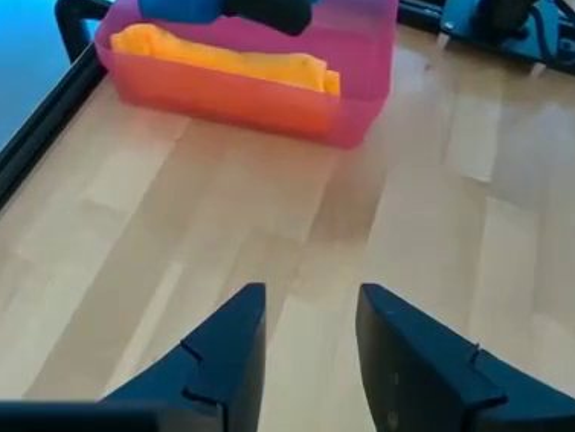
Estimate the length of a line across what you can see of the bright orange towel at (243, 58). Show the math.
Actual span: about 20.3 cm
Edges: (117, 33), (339, 78)
Span in the image = sqrt((339 - 117)^2 + (78 - 33)^2) = 227 px
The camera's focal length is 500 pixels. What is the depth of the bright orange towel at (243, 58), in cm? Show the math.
Distance from the camera = focal length * actual span / span in the image = 500 * 20.3 / 227 = 44.7 cm
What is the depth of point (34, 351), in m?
0.34
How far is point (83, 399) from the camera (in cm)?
32.9
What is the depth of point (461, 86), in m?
0.52
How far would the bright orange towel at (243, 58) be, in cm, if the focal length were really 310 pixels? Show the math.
Distance from the camera = focal length * actual span / span in the image = 310 * 20.3 / 227 = 27.7 cm
